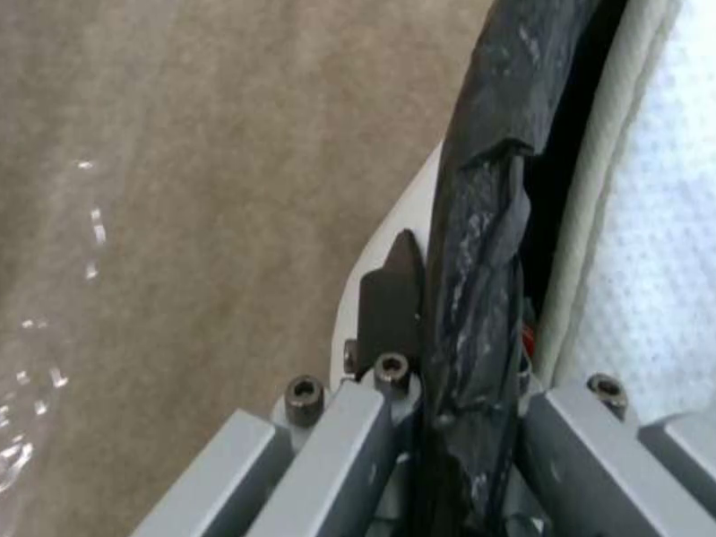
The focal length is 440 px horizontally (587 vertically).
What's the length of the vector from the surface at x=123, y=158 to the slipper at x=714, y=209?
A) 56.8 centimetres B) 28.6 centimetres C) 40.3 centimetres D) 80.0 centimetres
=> C) 40.3 centimetres
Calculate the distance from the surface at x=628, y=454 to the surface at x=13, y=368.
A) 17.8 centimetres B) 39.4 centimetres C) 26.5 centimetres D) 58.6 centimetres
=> B) 39.4 centimetres
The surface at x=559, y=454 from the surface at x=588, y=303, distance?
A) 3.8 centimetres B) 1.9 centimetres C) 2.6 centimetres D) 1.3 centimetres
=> A) 3.8 centimetres
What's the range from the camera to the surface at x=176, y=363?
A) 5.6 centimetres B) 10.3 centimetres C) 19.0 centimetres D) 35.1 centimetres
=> D) 35.1 centimetres
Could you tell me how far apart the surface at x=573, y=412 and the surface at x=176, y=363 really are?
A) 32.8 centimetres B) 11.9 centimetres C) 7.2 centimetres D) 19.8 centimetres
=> A) 32.8 centimetres
